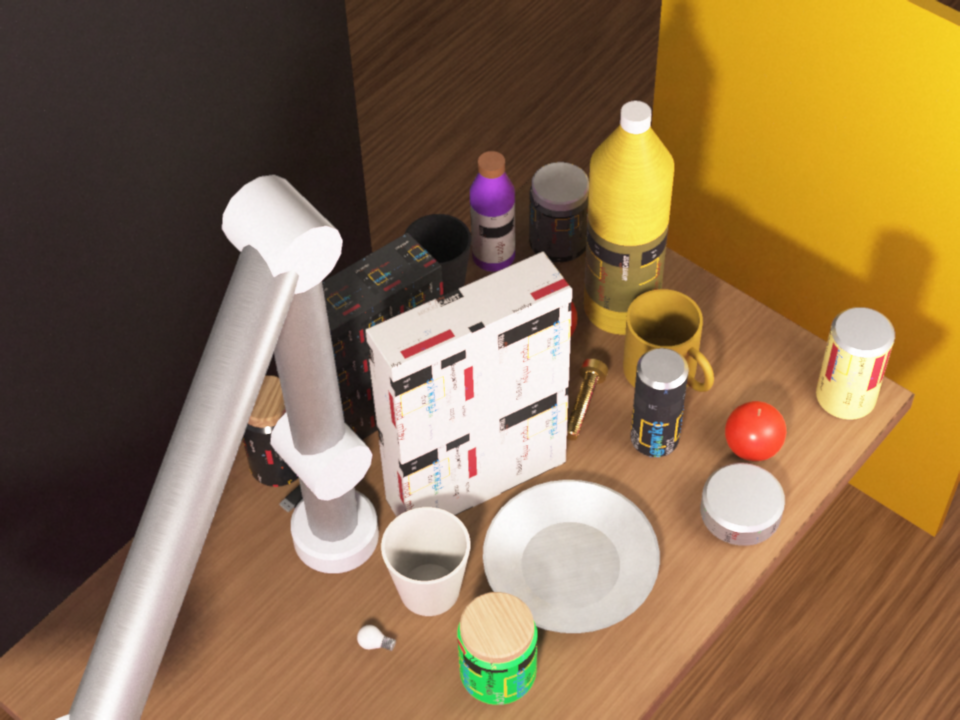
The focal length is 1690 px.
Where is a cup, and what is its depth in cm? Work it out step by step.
Pixel: (426, 558)
Opposite edges: (410, 608), (435, 508)
Size in pixels = √((435 - 410)² + (608 - 508)²) = 103 px
True size ≈ 10.3 cm
Depth = focal length × true size / size in pixels = 1690 × 10.3 / 103 = 169.0 cm
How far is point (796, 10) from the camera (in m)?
1.988
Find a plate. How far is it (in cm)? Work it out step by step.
Pixel: (572, 555)
Opposite edges: (508, 502), (637, 607)
Size in pixels = √((637 - 508)² + (607 - 502)²) = 166 px
True size ≈ 17.7 cm
Depth = focal length × true size / size in pixels = 1690 × 17.7 / 166 = 180.2 cm
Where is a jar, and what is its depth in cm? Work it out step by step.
Pixel: (497, 648)
Opposite edges: (458, 648), (536, 648)
Size in pixels = 536 - 458 = 78 px
True size ≈ 7.4 cm
Depth = focal length × true size / size in pixels = 1690 × 7.4 / 78 = 160.3 cm
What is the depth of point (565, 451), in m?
1.807
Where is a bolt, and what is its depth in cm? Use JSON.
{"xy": [591, 379], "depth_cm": 186.4}
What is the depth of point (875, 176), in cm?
207.9
